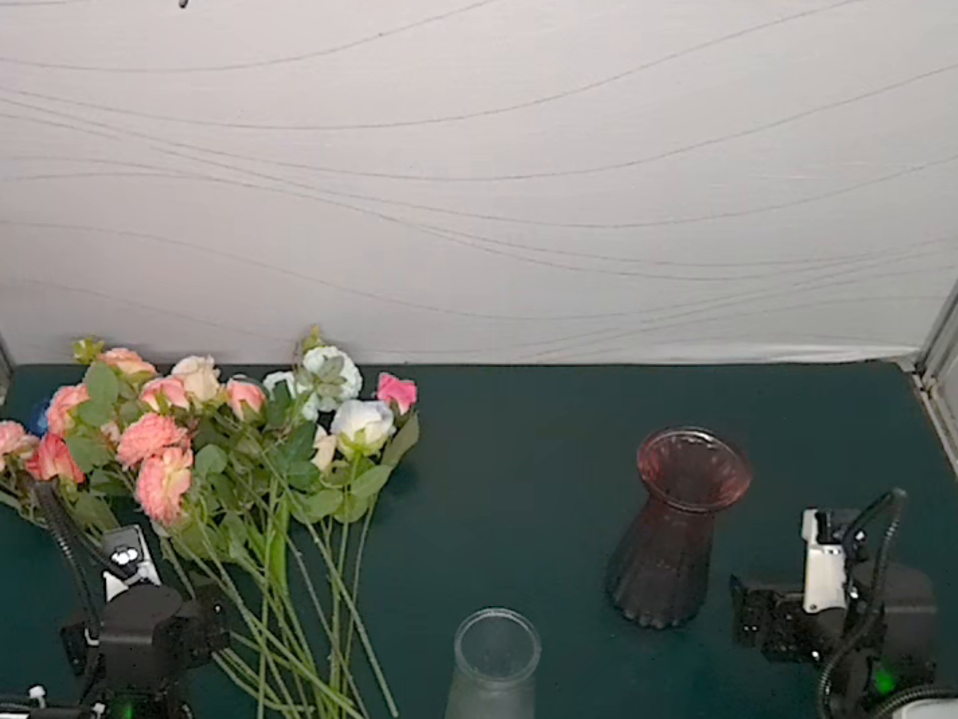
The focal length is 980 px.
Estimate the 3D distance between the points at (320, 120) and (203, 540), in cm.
44.6
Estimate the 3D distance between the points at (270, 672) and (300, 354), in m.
0.41
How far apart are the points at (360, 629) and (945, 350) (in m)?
0.82
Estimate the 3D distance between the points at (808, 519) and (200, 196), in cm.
71.2
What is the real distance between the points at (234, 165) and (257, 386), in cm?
24.7
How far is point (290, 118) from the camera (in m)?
1.01
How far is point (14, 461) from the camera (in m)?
1.10
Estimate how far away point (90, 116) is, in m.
1.01
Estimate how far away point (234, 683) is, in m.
0.96
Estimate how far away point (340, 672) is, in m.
0.97
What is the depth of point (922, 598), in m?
0.74
